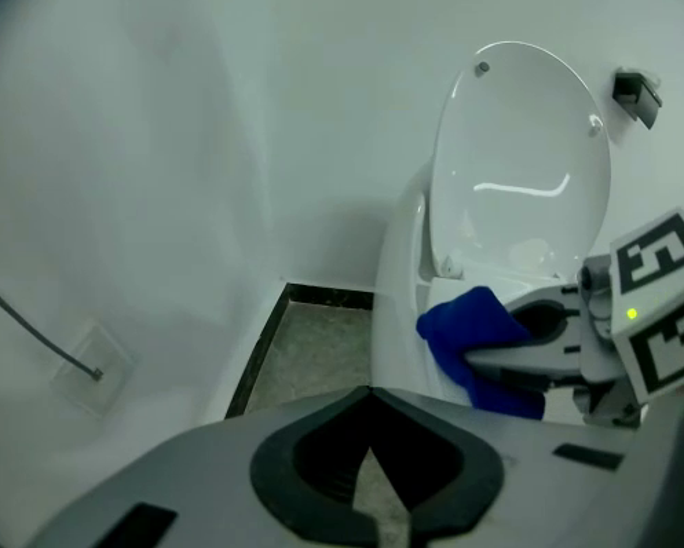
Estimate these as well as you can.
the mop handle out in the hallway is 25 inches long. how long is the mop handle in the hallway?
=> 25 inches
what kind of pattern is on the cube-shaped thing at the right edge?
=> black and white blocky marker pattern
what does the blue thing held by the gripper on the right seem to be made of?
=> it looks like it's made of soft fabric.
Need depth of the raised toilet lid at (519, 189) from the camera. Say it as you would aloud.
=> nine inches
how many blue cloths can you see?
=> just one
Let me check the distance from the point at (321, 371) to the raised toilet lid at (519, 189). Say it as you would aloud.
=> twenty-six inches
